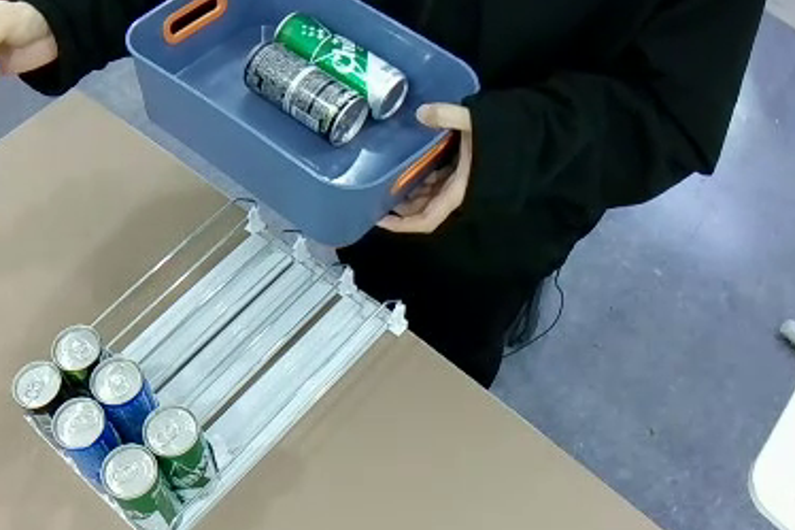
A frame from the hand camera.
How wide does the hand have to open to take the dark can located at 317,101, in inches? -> Roughly 1.9 inches.
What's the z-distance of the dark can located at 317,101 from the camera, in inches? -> Somewhere near 25.6 inches.
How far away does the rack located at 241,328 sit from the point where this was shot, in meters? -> The depth is 0.885 meters.
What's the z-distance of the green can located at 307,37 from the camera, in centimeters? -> 67.5 centimeters, roughly.
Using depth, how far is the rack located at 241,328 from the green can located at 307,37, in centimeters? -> They're about 34.7 centimeters apart.
